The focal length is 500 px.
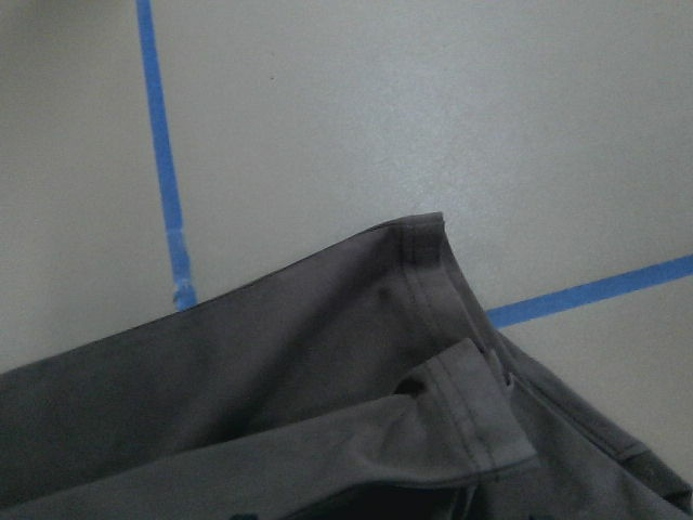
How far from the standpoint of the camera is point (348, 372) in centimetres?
23.5

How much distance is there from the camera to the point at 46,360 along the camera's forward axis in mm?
244

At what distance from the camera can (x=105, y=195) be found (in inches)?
11.20

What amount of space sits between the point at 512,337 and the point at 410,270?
0.191 ft

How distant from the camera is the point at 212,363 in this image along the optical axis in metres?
0.24

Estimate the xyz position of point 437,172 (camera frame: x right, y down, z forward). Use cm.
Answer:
(5.0, -4.8, 28.0)

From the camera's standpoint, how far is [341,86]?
1.022 ft

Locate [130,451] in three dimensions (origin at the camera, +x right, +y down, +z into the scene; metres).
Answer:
(-0.098, 0.087, 0.225)

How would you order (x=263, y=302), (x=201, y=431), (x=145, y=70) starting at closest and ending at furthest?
(x=201, y=431), (x=263, y=302), (x=145, y=70)

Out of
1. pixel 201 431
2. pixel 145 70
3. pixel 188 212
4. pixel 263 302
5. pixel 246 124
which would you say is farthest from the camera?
pixel 145 70

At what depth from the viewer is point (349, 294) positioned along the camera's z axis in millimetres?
250

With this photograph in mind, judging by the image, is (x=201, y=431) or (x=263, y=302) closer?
(x=201, y=431)

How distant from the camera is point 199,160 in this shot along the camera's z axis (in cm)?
29.3

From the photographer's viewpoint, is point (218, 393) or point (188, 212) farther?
point (188, 212)

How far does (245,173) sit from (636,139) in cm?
22.3

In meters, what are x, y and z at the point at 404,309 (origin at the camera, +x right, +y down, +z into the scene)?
(0.028, 0.025, 0.246)

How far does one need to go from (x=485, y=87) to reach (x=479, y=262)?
11.8 cm

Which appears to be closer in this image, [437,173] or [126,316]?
[126,316]

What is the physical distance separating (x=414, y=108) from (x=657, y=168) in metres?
0.14

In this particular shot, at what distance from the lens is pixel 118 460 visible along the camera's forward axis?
223 millimetres

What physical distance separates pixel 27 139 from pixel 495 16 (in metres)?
0.31

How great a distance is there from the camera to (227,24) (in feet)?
1.12

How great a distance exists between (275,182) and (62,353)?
0.14m
